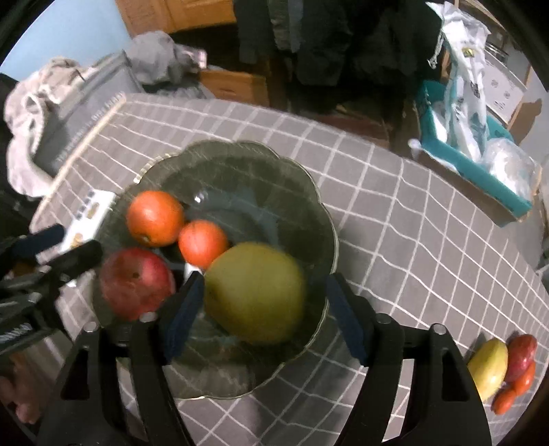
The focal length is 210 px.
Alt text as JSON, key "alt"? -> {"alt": "Black gripper over a dark pan of colourful produce on a grey checked surface"}
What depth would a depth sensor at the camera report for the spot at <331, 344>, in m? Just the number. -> 0.142
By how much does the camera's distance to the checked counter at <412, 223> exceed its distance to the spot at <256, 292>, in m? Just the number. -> 0.059
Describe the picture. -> A black gripper reaches over a dark round pan holding several pieces of produce on a grey checked surface, with more produce at the lower right.
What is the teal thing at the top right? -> It is a teal tray or bin with clear plastic packaging in it.
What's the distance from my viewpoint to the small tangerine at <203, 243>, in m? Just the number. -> 0.179
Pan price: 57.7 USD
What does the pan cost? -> 57.7 USD
